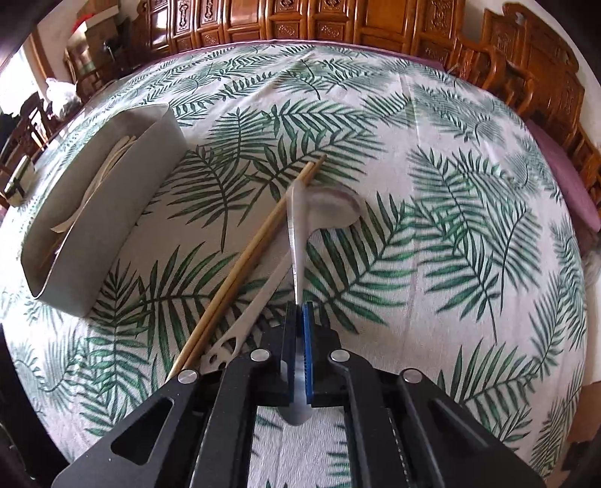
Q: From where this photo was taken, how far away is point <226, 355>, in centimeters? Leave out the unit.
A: 11.8
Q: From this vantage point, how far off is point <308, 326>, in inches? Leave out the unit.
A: 3.9
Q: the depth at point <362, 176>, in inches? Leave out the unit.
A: 6.8
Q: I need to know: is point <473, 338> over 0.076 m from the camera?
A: Yes.
